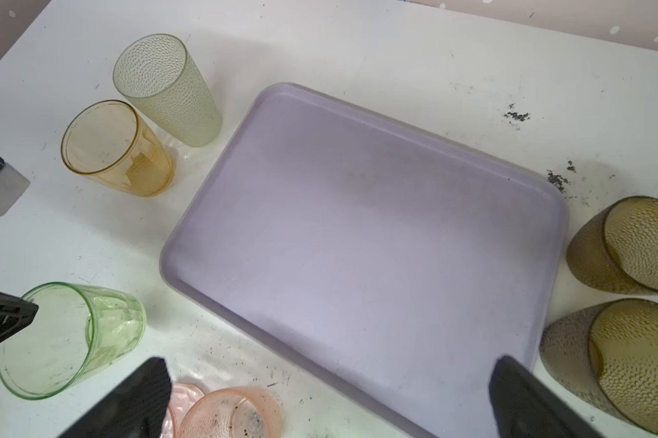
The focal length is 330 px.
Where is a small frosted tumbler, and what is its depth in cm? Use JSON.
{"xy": [155, 76], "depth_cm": 37.7}
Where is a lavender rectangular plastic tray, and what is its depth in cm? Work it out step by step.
Position in the image: (368, 244)
Edge pixels: (224, 151), (537, 345)
Span in pixels = √((537 - 224)² + (345 - 151)²) = 368 px
Real span ≈ 38.8 cm
Depth = focal length · real span / span in pixels = 330 · 38.8 / 368 = 34.8 cm
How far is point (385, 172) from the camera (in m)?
0.384
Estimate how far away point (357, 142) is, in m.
0.402
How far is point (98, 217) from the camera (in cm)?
40.6
